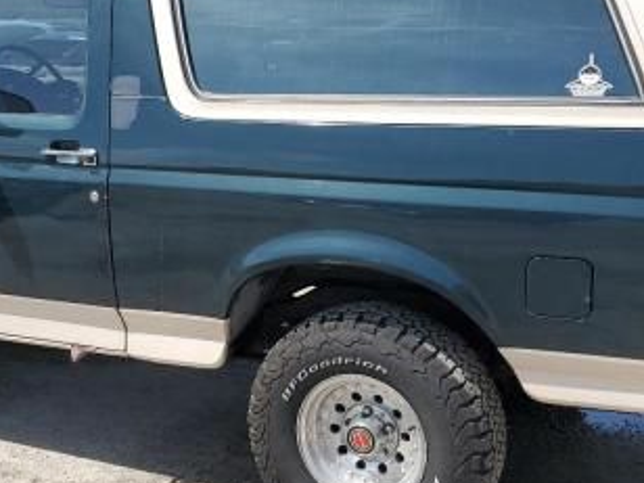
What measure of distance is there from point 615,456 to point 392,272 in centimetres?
170

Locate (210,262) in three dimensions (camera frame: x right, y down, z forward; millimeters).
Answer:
(-374, 70, 3589)

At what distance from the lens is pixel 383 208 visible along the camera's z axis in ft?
10.8

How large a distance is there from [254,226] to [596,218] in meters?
1.08

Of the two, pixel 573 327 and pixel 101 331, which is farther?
pixel 101 331

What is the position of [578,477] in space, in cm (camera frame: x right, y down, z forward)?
(100, 92, 423)

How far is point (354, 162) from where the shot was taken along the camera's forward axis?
10.9 ft

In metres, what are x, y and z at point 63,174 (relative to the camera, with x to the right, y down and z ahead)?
(-0.91, -0.23, 3.77)

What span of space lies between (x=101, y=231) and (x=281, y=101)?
0.80 m

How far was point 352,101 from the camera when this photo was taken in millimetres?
3377

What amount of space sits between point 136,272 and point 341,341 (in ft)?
2.60

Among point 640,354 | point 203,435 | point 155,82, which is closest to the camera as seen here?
point 640,354

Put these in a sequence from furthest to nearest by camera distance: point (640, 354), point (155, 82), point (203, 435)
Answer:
point (203, 435), point (155, 82), point (640, 354)

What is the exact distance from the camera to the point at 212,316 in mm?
3663

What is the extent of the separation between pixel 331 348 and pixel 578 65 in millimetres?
1140

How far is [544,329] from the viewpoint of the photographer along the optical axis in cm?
317

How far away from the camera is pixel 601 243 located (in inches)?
120

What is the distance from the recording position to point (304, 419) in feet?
11.7

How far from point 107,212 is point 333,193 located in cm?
86

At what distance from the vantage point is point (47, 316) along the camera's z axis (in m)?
3.99

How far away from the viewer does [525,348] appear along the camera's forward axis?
10.6 feet

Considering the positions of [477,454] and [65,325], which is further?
[65,325]

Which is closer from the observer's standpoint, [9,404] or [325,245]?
[325,245]
